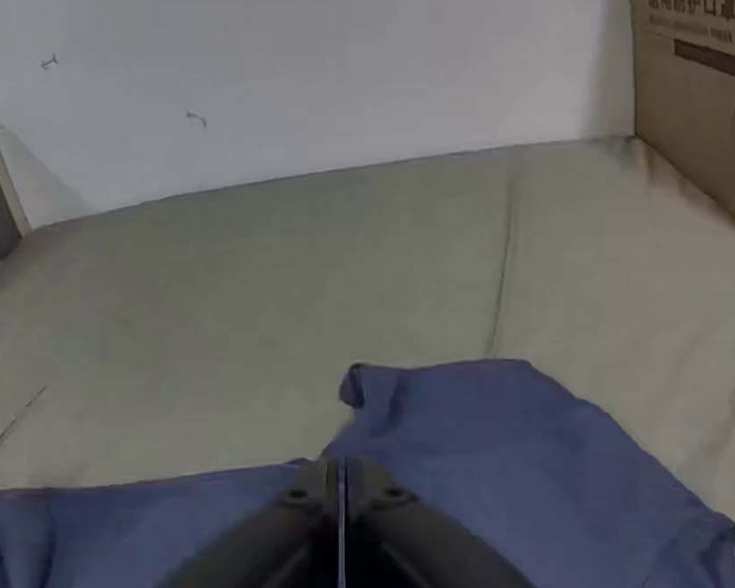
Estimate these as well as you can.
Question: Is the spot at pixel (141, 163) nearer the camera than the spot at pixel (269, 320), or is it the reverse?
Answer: spot at pixel (269, 320)

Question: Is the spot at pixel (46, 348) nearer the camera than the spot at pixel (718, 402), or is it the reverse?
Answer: spot at pixel (718, 402)

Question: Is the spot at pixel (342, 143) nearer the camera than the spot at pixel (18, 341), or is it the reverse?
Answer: spot at pixel (18, 341)

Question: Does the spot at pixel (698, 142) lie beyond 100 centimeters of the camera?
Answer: nope

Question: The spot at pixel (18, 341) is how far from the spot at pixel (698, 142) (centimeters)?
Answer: 110.5

